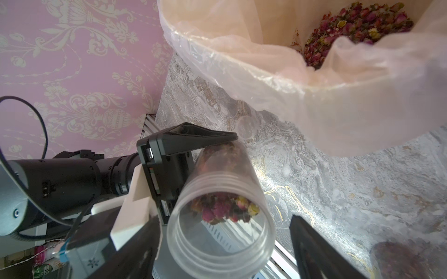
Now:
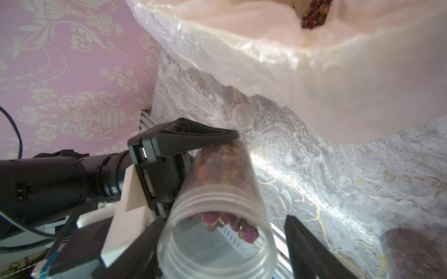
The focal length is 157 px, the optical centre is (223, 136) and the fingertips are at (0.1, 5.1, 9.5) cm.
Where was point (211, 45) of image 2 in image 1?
[237, 72]
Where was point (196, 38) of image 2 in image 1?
[225, 65]
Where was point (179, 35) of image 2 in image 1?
[210, 61]
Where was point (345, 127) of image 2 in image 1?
[336, 143]
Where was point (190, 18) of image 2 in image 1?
[222, 51]
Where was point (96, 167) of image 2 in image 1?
[109, 168]
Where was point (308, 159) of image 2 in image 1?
[305, 172]
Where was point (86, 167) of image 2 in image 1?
[100, 168]
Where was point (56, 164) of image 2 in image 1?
[76, 166]
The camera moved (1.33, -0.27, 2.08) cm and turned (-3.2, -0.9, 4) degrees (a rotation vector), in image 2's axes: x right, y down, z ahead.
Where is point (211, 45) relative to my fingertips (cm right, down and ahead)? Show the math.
Same point in image 1: (237, 72)
Lens distortion: small
Without the rotation = (237, 72) rotated by (3.2, 0.9, -4) degrees = (235, 60)
Shift in x = 235 - 211 = 24 px
Pixels from centre = 235 - 223 = 12 px
Depth = (focal length × move right - pixels from centre × move ahead) / shift = (157 × 1.33 - 12 × 2.08) / 24 = (208.81 - 24.96) / 24 = 183.85 / 24 = 7.7 cm
Right of the camera ≈ -0.6 cm
Down from the camera ≈ -4.2 cm
From the fingertips = (right, down, depth) - fingertips = (-0.6, -4.2, 7.7) - (0.1, 5.1, 9.5) = (-0.7, -9.3, -1.8) cm
Between the fingers? no
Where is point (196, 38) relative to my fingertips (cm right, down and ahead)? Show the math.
Same point in image 1: (225, 65)
Lens distortion: small
Without the rotation = (225, 65) rotated by (3.2, 0.9, -4) degrees = (222, 54)
Shift in x = 222 - 196 = 26 px
Pixels from centre = 222 - 223 = -1 px
Depth = (focal length × move right - pixels from centre × move ahead) / shift = (157 × 1.33 - (-1) × 2.08) / 26 = (208.81 - (-2.08)) / 26 = 210.89 / 26 = 8.1 cm
Right of the camera ≈ -1.4 cm
Down from the camera ≈ -4.8 cm
From the fingertips = (right, down, depth) - fingertips = (-1.4, -4.8, 8.1) - (0.1, 5.1, 9.5) = (-1.5, -9.9, -1.4) cm
Between the fingers? no
